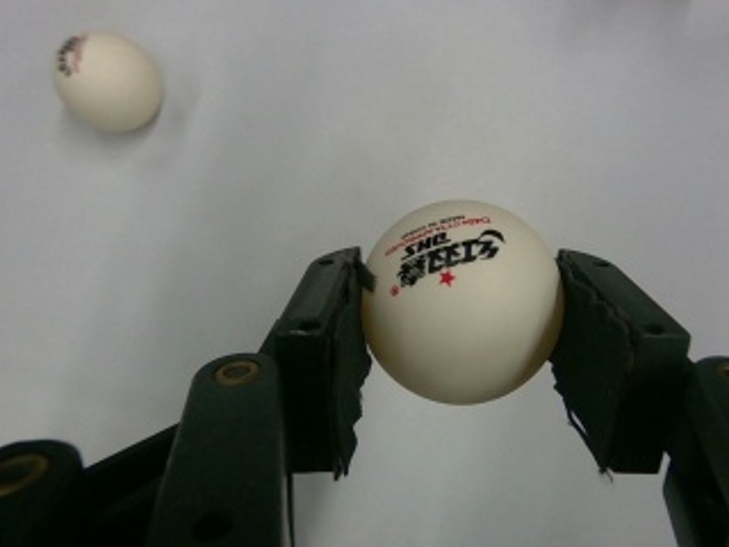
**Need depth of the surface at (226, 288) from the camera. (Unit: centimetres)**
23.0cm.

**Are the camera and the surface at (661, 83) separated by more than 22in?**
No

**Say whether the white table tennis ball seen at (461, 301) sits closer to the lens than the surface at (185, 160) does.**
Yes

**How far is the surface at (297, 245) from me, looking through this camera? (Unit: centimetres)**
I'd estimate 23.2cm.

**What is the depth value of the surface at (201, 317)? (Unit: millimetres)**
The camera is 229mm from the surface at (201, 317).

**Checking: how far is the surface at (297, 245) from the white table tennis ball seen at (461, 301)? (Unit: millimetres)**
My estimate is 165mm.

